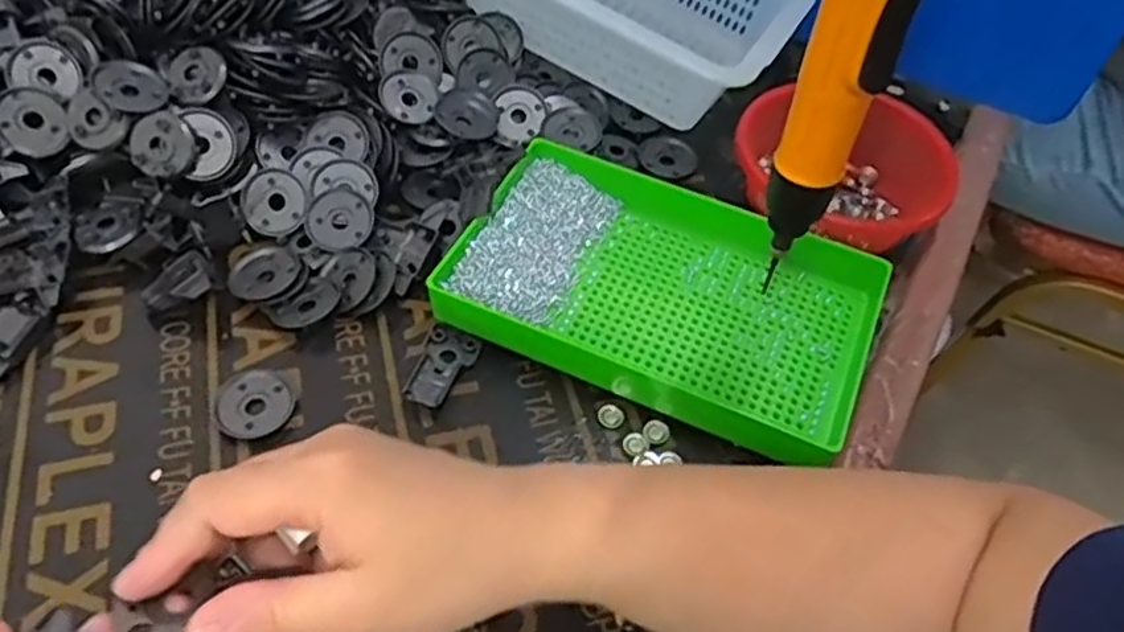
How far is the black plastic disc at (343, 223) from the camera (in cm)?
52.8
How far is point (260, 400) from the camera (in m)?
0.455
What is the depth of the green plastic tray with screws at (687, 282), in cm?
50.8
